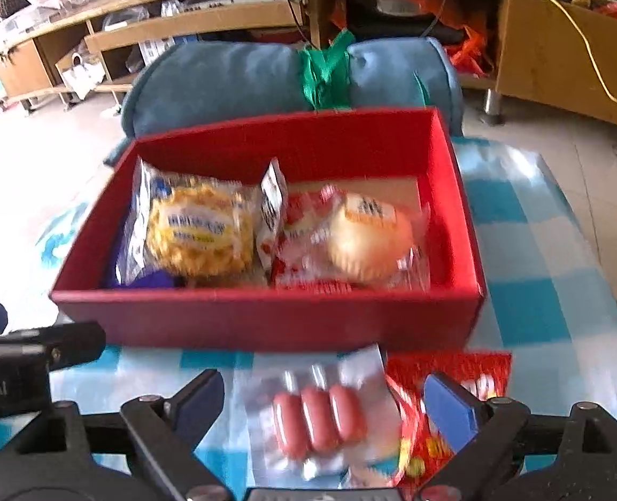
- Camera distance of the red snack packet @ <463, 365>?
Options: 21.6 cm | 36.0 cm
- 21.6 cm
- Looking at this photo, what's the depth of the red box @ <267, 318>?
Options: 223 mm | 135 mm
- 223 mm
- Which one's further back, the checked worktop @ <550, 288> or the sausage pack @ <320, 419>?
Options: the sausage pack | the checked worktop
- the checked worktop
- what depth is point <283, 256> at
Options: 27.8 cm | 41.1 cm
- 27.8 cm
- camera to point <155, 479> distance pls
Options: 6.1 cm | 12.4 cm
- 6.1 cm
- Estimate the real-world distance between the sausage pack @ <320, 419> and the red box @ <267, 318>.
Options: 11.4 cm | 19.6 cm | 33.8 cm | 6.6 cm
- 6.6 cm
